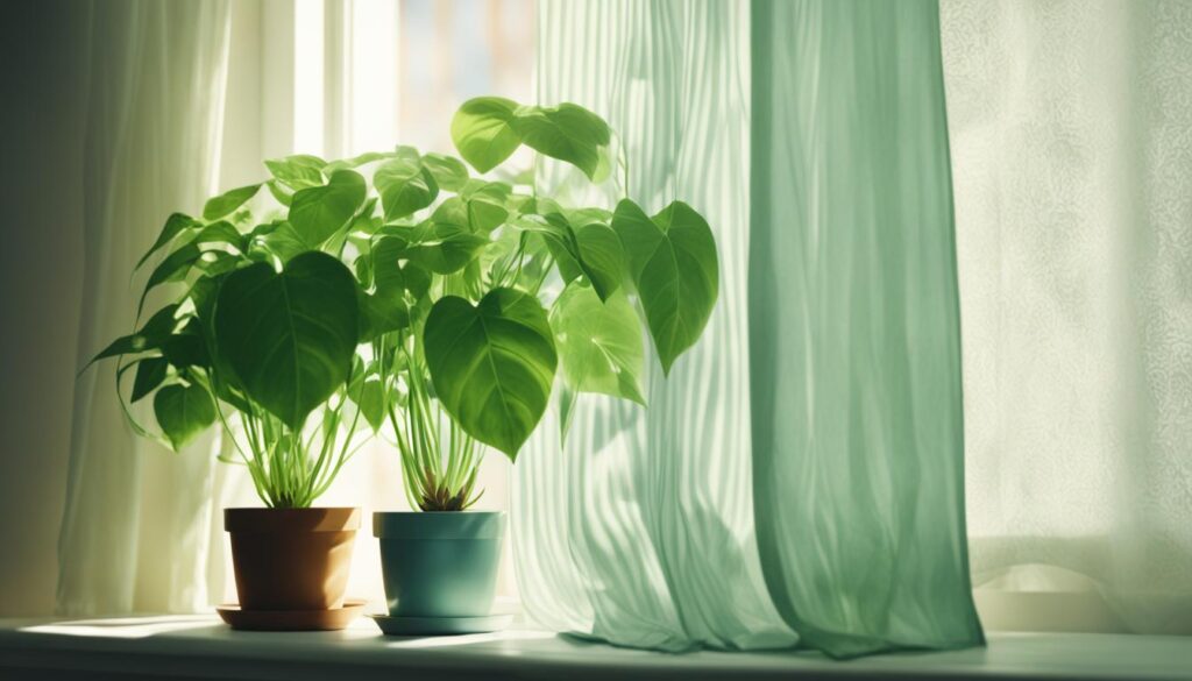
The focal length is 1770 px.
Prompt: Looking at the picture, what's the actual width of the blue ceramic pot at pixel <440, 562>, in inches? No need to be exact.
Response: My estimate is 4 inches.

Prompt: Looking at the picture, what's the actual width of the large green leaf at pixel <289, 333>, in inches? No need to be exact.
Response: My estimate is 5 inches.

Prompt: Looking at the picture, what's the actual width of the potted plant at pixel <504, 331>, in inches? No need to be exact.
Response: My estimate is 11 inches.

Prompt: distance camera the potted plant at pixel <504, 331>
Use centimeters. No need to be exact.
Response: The camera is 150 centimeters from the potted plant at pixel <504, 331>.

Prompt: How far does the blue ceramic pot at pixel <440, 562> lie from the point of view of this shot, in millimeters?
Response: Approximately 1590 millimeters.

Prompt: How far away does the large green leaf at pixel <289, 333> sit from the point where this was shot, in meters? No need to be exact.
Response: About 1.49 meters.

